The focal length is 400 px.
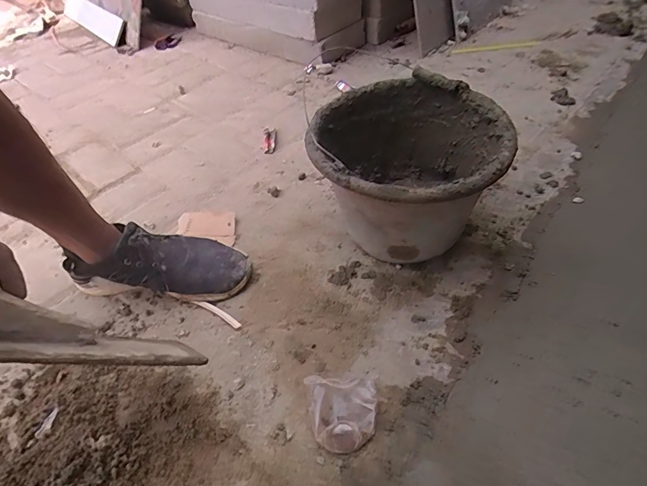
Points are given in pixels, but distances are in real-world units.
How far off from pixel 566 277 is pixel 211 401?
0.529 meters

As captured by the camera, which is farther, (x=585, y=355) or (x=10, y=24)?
(x=10, y=24)

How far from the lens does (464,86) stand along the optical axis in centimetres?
61.5

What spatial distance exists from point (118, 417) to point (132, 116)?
820 mm

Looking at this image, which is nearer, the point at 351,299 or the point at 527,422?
the point at 527,422

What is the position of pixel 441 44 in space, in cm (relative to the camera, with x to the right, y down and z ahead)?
(34.2, -57.5, 117.2)

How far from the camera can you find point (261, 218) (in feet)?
2.482

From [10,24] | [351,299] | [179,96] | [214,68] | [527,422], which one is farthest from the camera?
[10,24]

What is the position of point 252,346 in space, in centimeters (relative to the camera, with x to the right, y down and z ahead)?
(-10.1, 14.8, 57.5)

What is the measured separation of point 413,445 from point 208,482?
24.0cm

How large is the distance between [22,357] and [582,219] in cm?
77.8

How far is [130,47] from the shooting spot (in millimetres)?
1370

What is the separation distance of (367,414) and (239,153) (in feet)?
2.083

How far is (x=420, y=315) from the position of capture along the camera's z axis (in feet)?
1.935

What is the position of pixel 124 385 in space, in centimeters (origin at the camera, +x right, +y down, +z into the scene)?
(-27.2, 19.5, 55.2)

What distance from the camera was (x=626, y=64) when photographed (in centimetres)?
109.7

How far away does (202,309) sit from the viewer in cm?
62.4

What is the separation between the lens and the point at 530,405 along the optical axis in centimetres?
45.9

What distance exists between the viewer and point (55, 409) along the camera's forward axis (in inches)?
20.93

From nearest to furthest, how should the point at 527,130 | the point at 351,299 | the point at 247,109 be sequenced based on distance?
the point at 351,299 < the point at 527,130 < the point at 247,109

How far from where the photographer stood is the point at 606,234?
2.055 feet

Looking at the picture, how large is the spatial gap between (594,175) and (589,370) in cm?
46.1
